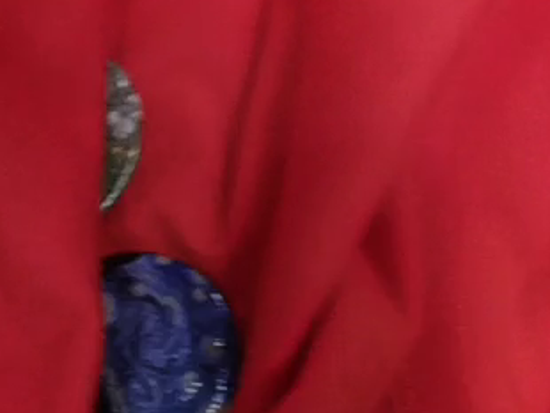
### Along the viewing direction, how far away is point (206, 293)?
4.9 in

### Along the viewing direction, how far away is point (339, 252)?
4.3 in

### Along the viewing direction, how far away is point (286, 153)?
4.8 in

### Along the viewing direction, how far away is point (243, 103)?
5.1 in

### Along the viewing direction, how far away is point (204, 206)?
5.0 in

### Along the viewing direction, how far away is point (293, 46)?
4.9 in

